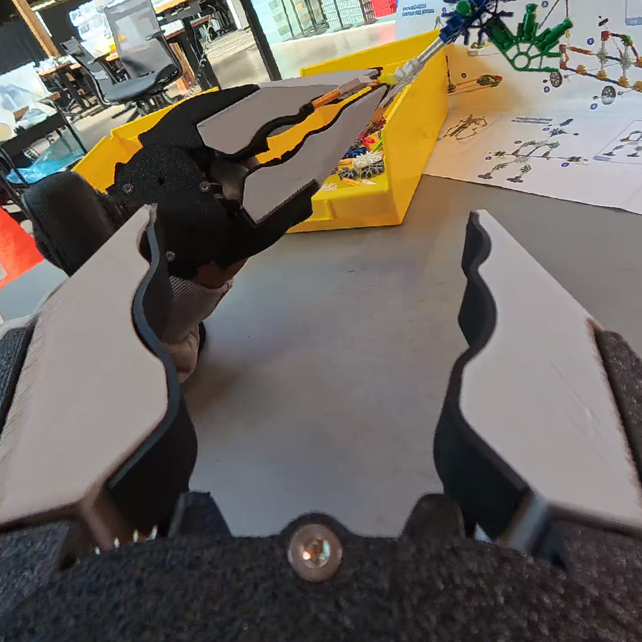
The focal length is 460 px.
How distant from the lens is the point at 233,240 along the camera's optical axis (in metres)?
0.25

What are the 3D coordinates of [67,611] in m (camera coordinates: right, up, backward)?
(-0.026, -0.029, -0.051)

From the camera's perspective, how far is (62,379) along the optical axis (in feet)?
0.26

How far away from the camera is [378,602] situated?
2.08 inches

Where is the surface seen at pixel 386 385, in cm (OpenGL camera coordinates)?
(4.2, -3.7, -31.0)

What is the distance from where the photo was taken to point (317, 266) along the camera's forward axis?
0.44 m

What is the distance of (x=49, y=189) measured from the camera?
0.17m

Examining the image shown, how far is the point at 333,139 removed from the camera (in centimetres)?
23.5

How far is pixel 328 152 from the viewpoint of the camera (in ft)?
0.78

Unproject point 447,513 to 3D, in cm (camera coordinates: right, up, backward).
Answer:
(1.6, -2.3, -6.3)

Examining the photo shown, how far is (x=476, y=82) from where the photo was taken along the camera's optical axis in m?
0.54

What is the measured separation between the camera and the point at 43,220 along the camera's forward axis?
16.8cm
